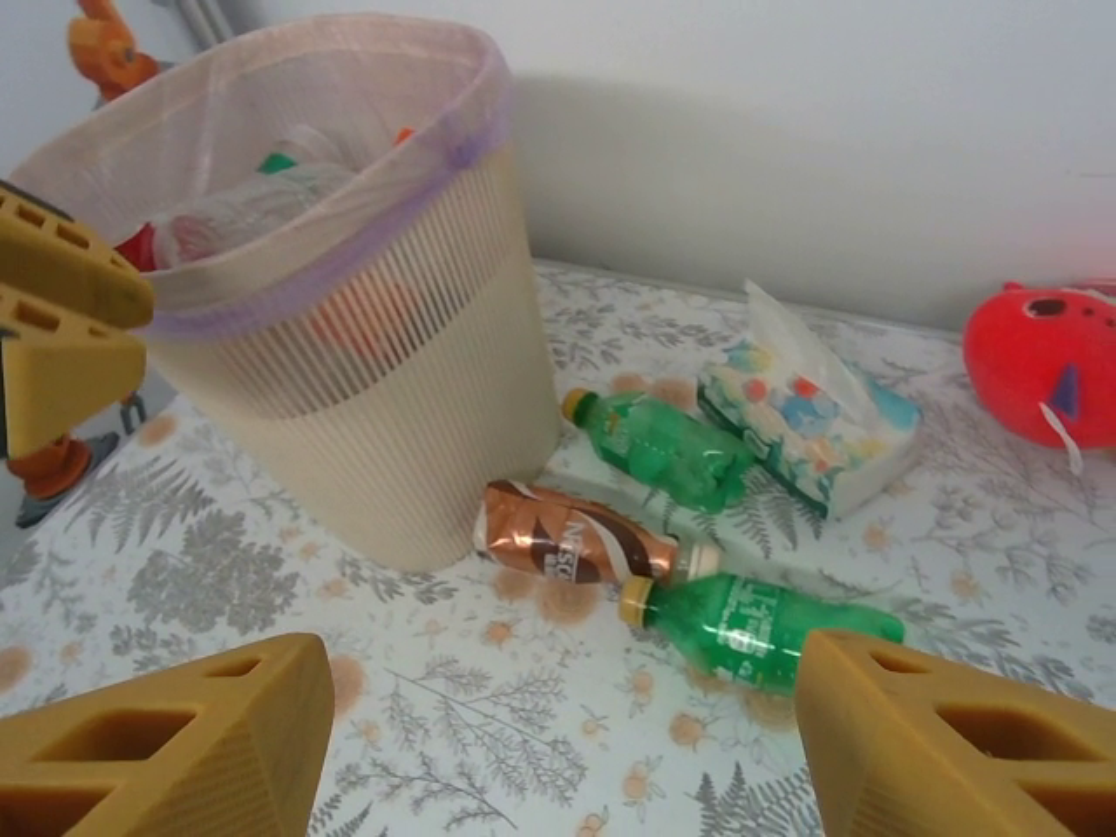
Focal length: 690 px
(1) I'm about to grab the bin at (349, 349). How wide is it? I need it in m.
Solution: 0.220 m
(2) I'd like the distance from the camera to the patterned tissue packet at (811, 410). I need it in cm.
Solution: 46.4 cm
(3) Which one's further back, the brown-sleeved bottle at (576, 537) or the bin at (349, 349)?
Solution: the brown-sleeved bottle
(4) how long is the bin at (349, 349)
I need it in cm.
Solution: 36.4 cm
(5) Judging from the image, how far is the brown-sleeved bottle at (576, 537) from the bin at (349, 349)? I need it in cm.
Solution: 19.2 cm
